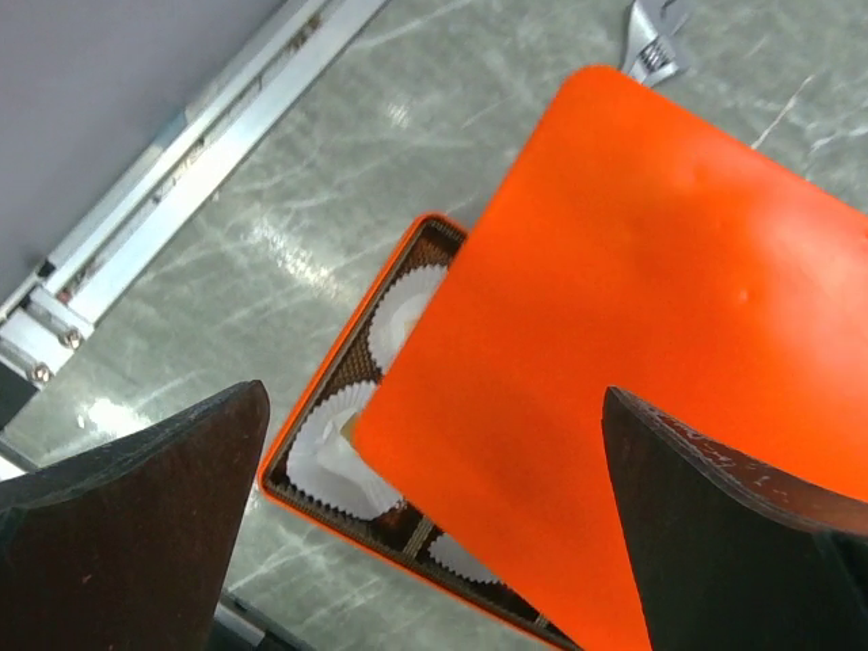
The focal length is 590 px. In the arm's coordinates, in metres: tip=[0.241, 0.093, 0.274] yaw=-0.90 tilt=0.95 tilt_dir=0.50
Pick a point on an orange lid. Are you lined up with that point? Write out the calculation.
Orange lid: pixel (667, 274)
Where the gripper would land if lowered vertically: (381, 377)
Offset right in the picture ≈ 0.096 m
Offset up in the picture ≈ 0.041 m
Picture right, in the arm's axes = (cos(yaw), sin(yaw)) = (cos(-0.90), sin(-0.90)) = (0.622, -0.783)
Picture up, in the arm's axes = (-sin(yaw), cos(yaw)) = (0.783, 0.622)
Move = offset right × picture right + offset up × picture up = 0.096 × (0.622, -0.783) + 0.041 × (0.783, 0.622) = (0.092, -0.050) m
New position = tip + move = (0.241, 0.093) + (0.092, -0.050) = (0.333, 0.043) m
Distance to move = √(0.092² + (-0.050)²) = 0.105 m
Lined up (within 0.02 m)? 0.105 ≥ 0.02, so no
